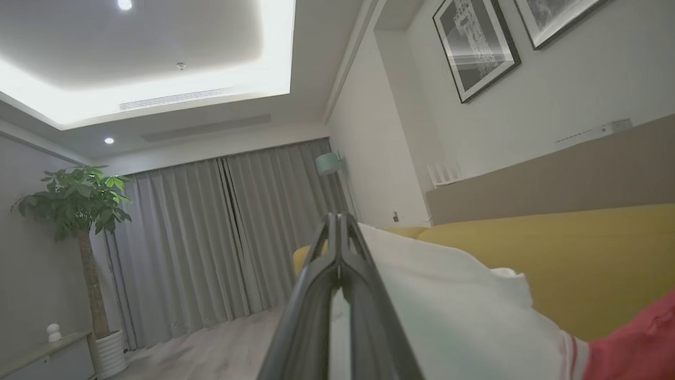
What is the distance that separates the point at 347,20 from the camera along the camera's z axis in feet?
6.926

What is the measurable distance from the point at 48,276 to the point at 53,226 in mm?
476

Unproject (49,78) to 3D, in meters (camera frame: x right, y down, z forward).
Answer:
(-2.296, -0.894, 1.960)

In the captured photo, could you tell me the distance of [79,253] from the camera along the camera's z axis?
2468 mm

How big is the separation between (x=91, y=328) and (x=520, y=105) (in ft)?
12.505

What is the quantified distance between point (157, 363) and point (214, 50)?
2.795 m

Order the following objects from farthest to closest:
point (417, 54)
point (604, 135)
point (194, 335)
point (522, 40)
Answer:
point (194, 335)
point (417, 54)
point (522, 40)
point (604, 135)

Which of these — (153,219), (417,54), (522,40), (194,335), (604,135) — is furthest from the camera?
(153,219)

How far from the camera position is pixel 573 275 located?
640mm

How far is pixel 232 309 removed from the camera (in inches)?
120.60

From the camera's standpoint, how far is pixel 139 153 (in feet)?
10.333

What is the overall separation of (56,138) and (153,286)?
1.832 meters

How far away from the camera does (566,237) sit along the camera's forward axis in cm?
68.5

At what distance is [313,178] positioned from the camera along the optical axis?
3.609 metres

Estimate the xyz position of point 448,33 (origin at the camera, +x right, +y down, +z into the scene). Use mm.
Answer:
(670, -942, 1585)

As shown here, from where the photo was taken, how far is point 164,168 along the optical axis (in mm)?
3226

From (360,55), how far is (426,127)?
0.888 meters

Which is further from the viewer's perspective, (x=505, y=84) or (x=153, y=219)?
(x=153, y=219)

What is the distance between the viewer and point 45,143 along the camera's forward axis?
7.728 ft

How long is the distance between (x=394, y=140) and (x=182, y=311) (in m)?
3.030

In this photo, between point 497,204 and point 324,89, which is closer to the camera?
point 497,204

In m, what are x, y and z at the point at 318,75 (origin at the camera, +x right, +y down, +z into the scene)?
(-0.194, -1.187, 2.737)
